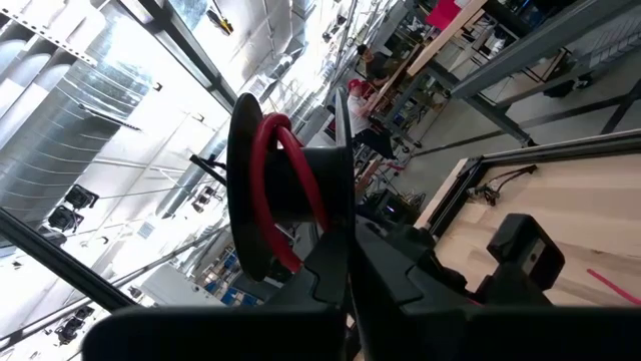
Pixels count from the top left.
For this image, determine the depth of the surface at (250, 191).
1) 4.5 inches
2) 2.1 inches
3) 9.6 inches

1) 4.5 inches

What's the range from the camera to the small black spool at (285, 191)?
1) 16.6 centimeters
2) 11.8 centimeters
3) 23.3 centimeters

2) 11.8 centimeters

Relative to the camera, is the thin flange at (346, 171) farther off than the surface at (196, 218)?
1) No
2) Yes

1) No

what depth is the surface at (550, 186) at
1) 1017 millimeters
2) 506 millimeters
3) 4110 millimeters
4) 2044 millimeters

2) 506 millimeters

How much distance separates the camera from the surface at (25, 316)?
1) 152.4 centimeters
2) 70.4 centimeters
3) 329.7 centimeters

3) 329.7 centimeters

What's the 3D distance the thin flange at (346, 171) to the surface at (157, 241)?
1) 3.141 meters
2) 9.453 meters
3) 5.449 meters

3) 5.449 meters

